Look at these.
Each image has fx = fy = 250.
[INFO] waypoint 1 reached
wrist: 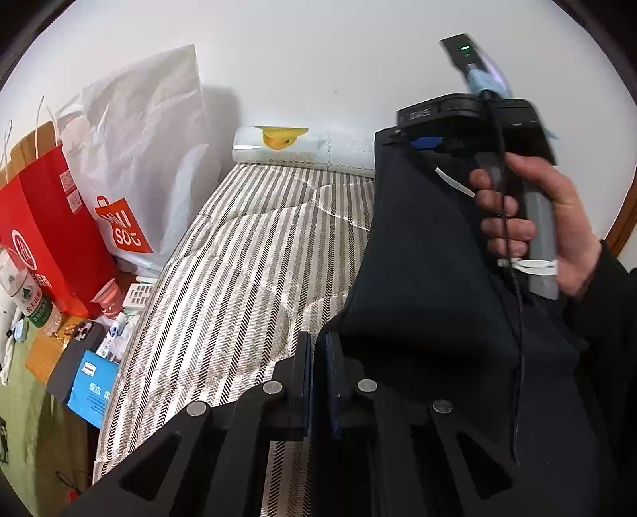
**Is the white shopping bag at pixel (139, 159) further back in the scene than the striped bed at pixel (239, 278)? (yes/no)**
Yes.

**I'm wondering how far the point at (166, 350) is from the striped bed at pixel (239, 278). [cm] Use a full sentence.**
In the real scene, the striped bed at pixel (239, 278) and the point at (166, 350) are separated by 7.0 centimeters, point to point.

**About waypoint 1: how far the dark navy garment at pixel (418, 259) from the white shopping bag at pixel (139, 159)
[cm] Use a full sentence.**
The vector from the dark navy garment at pixel (418, 259) to the white shopping bag at pixel (139, 159) has a length of 29.8 centimeters.

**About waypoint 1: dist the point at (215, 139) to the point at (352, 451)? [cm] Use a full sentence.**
The distance of the point at (215, 139) from the point at (352, 451) is about 37.5 centimeters.

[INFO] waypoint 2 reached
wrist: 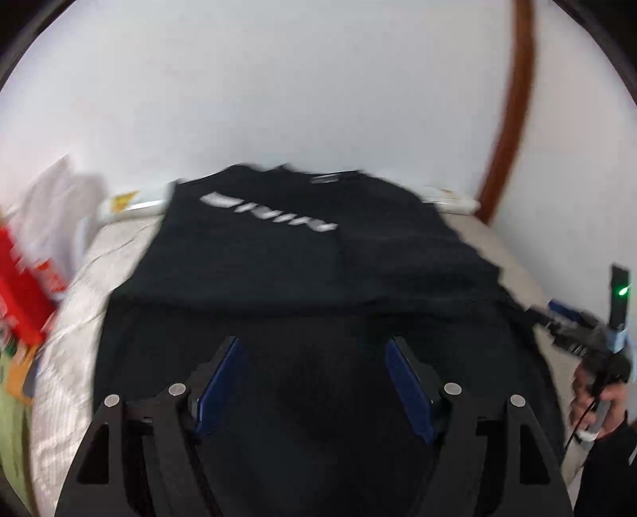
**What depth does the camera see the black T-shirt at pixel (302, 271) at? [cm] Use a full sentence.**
The range from the camera to the black T-shirt at pixel (302, 271) is 30.9 centimeters.

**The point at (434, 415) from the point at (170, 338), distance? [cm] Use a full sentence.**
The point at (170, 338) lies at a distance from the point at (434, 415) of about 24.8 centimeters.

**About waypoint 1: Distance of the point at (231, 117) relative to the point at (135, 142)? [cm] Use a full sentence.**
The 3D distance between the point at (135, 142) and the point at (231, 117) comes to 14.4 centimeters.

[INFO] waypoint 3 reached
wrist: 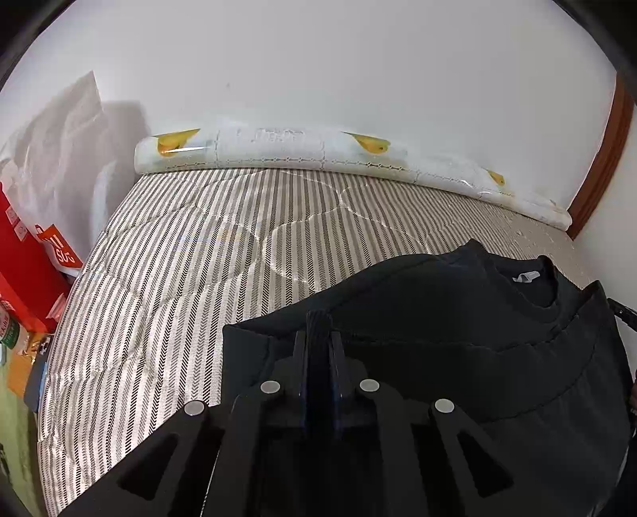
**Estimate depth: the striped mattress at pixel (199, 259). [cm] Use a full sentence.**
The camera depth at the striped mattress at pixel (199, 259) is 17.4 centimeters.

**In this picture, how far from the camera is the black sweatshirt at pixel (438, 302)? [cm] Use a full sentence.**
From where the picture was taken, the black sweatshirt at pixel (438, 302) is about 16.4 centimeters away.

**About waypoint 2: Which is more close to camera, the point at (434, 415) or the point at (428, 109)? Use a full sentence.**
Comparing the point at (434, 415) and the point at (428, 109), the smaller distance from the camera belongs to the point at (434, 415).

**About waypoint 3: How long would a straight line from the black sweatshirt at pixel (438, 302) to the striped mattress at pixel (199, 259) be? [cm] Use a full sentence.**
The estimated distance from the striped mattress at pixel (199, 259) to the black sweatshirt at pixel (438, 302) is 18.4 centimeters.

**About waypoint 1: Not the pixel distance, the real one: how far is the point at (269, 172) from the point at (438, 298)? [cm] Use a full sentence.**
From the point at (269, 172) to the point at (438, 298) it is 22.7 centimeters.

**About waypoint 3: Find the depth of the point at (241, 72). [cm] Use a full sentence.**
From the lens, the point at (241, 72) is about 21.4 centimeters away.

